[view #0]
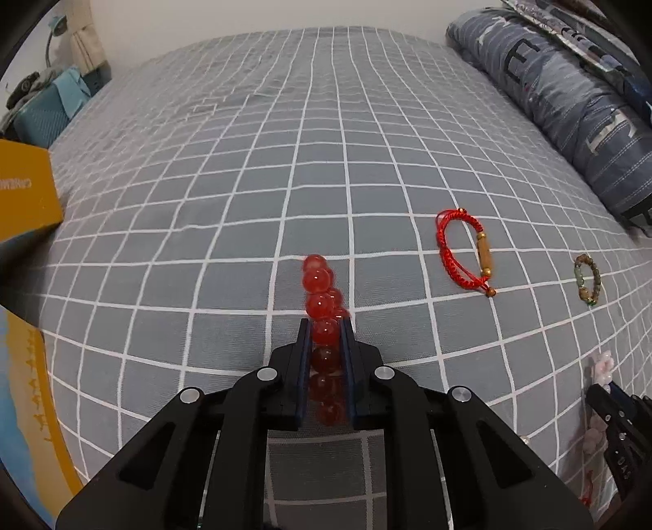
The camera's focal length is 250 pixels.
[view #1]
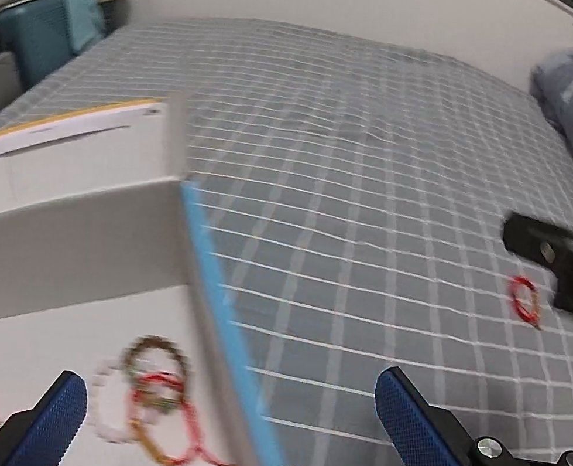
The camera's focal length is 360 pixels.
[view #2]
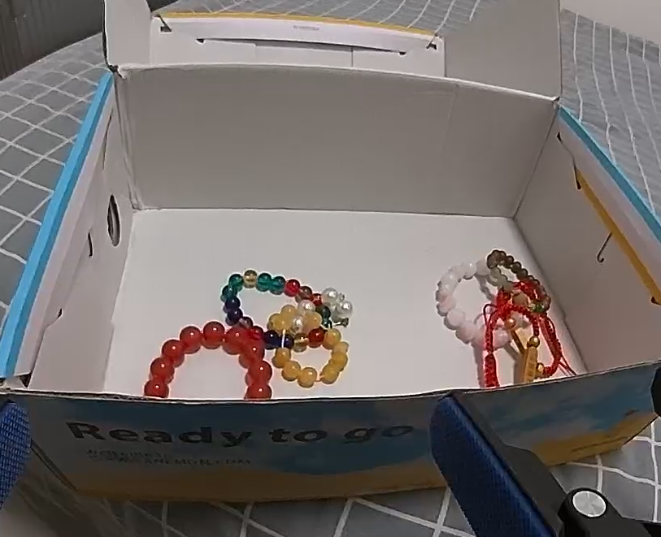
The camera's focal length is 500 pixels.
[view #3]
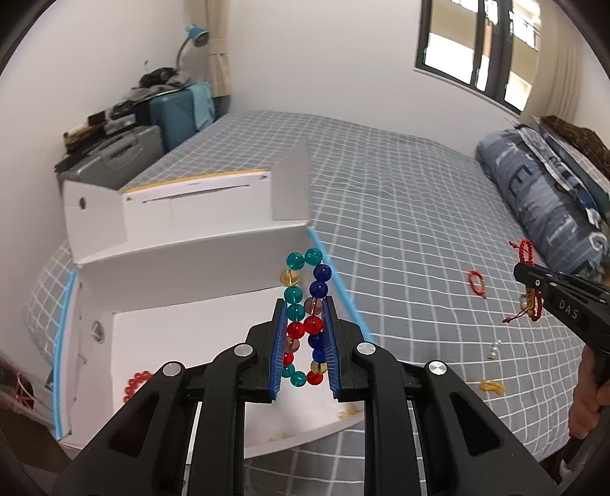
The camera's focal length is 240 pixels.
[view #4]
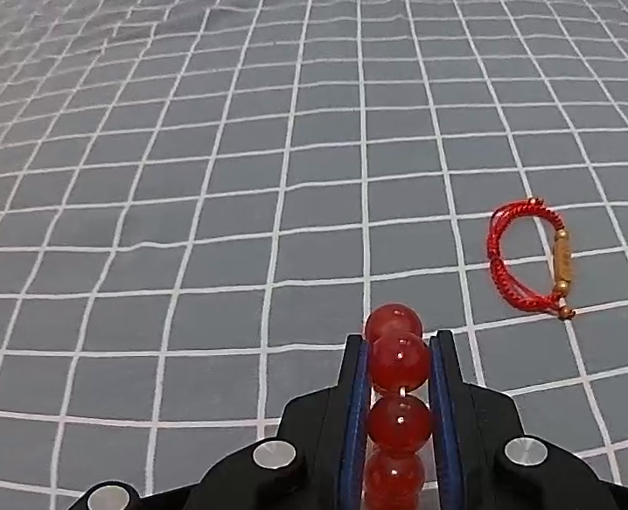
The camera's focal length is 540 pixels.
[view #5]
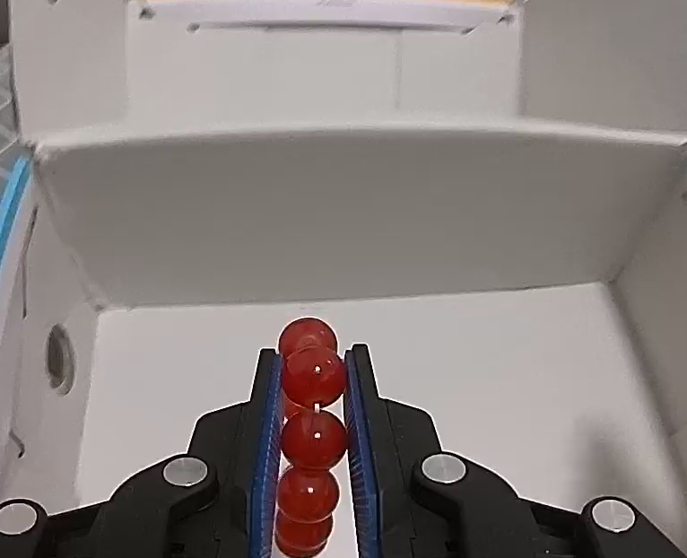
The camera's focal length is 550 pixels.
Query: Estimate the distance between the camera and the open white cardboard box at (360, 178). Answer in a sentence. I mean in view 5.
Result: It's about 9.7 in away.
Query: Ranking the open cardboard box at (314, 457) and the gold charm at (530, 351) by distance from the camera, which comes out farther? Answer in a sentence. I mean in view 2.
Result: The gold charm sits farther back.
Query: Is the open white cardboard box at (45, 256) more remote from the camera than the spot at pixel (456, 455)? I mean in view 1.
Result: Yes.
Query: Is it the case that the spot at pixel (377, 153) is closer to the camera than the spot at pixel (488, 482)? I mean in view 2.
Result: No.
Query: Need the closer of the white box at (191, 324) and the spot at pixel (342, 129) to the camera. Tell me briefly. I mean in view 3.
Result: Going with the white box at (191, 324).
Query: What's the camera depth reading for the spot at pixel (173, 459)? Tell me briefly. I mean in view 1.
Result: About 8.3 in from the camera.
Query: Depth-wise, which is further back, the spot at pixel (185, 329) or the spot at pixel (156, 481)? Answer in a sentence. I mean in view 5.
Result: It would be the spot at pixel (185, 329).
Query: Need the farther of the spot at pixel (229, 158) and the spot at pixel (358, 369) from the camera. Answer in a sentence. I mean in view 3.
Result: The spot at pixel (229, 158) is further away.
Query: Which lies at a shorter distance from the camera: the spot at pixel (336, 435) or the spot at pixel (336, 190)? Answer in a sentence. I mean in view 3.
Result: The spot at pixel (336, 435) sits closer.
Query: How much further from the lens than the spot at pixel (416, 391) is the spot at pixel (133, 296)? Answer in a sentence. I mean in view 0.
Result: The gap is 3.1 in.
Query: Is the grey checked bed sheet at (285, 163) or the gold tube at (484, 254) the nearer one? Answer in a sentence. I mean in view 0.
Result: The gold tube is in front.
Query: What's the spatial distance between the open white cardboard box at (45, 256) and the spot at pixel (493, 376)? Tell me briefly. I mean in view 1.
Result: Looks like 16.5 in.
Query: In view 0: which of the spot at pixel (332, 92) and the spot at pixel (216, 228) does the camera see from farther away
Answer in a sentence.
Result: The spot at pixel (332, 92), it's more distant.
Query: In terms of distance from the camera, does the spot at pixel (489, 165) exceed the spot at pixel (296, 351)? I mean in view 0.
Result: Yes.
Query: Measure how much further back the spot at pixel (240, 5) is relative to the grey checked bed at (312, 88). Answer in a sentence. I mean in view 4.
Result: That's about 4.1 in.
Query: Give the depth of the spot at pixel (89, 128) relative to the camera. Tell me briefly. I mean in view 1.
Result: Looks like 16.1 in.
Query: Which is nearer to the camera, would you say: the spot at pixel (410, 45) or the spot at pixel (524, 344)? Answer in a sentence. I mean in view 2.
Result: The spot at pixel (524, 344) is nearer.
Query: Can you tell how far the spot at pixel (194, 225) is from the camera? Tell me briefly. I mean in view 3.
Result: Somewhere near 18.0 in.
